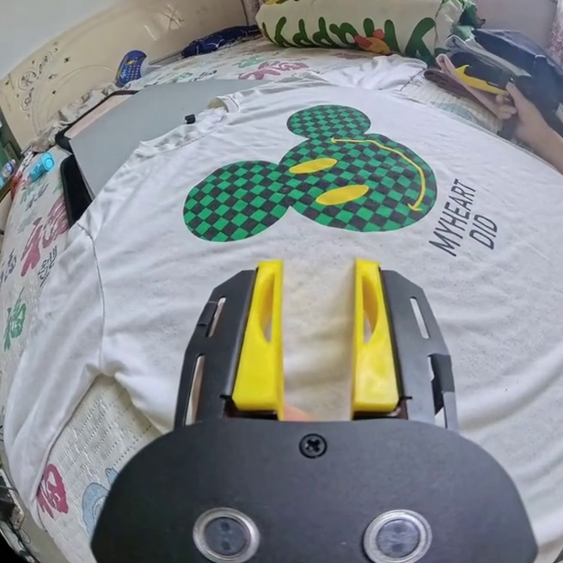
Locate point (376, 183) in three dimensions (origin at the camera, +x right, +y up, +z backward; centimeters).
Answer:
(12.8, 13.4, -29.4)

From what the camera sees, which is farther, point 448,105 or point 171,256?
point 448,105

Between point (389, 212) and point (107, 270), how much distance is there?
39.7 centimetres

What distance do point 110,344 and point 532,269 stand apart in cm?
52.3

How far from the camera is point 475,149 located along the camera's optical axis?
304 mm

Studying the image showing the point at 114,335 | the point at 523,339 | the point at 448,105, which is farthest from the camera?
the point at 448,105

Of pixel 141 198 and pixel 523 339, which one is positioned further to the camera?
pixel 141 198

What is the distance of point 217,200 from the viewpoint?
326 mm

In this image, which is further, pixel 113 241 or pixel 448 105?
pixel 448 105

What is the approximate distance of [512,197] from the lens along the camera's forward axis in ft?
0.798

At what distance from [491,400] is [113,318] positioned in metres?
0.418

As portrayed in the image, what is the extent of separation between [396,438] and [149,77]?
2255 mm

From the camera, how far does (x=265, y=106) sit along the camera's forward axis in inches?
18.49

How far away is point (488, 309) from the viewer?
189mm

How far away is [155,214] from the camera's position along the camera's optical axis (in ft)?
1.113

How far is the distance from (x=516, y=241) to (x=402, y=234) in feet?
0.555

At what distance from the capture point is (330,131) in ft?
1.226

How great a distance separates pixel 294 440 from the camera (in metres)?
0.052

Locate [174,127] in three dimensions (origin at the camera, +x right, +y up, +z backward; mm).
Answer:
(-298, 392, -526)

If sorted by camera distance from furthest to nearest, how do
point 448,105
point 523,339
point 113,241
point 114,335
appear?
point 448,105
point 113,241
point 114,335
point 523,339

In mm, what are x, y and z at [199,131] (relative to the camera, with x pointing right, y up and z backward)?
(-191, 319, -451)

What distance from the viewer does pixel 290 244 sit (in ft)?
0.886

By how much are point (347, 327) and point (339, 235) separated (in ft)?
0.349
